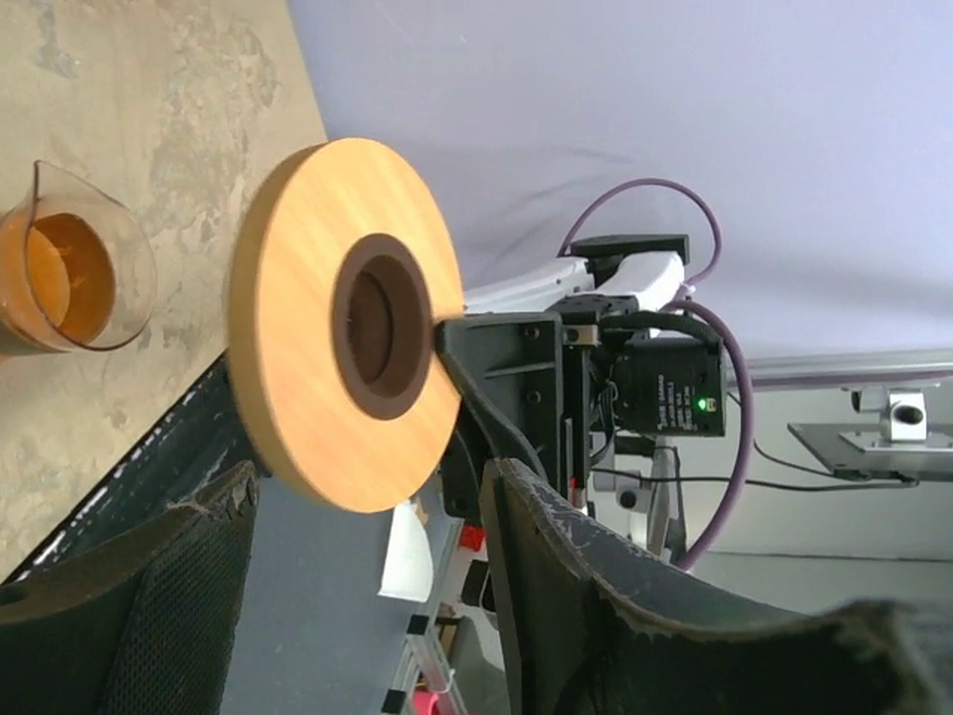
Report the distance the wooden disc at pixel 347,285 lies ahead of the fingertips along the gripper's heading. 64 mm.
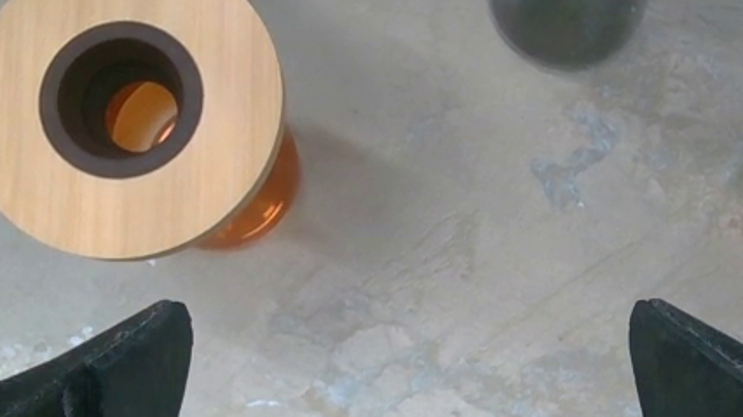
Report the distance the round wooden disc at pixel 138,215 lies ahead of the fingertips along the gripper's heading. 96 mm.
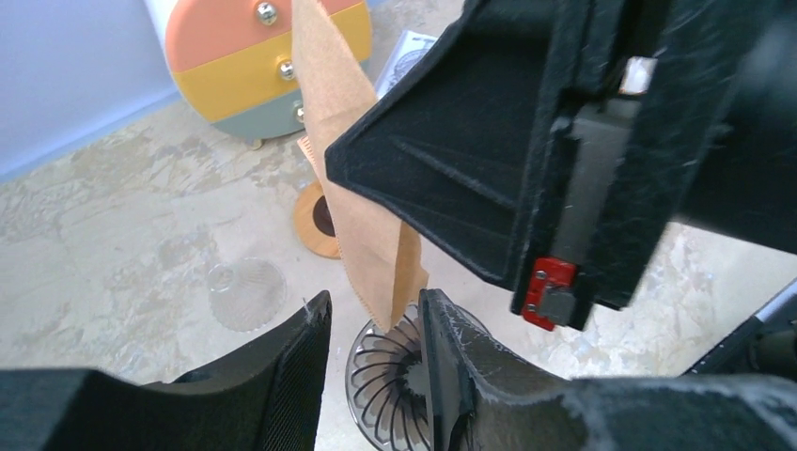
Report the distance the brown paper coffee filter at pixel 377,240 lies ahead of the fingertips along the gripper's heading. 17 mm.
